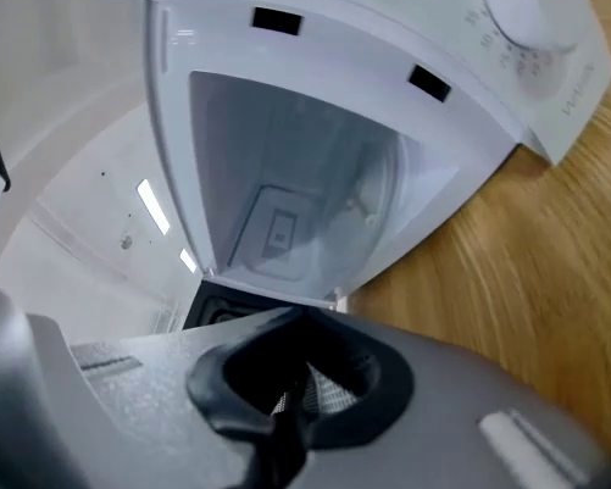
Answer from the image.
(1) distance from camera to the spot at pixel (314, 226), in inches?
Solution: 16.7 inches
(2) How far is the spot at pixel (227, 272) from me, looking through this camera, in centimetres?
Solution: 29.9 centimetres
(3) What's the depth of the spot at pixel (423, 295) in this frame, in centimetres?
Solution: 16.6 centimetres
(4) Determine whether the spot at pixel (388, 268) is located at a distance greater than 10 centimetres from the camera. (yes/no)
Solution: yes
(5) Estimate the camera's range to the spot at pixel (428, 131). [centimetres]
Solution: 8.3 centimetres
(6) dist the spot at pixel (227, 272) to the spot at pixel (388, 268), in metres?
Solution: 0.249 metres
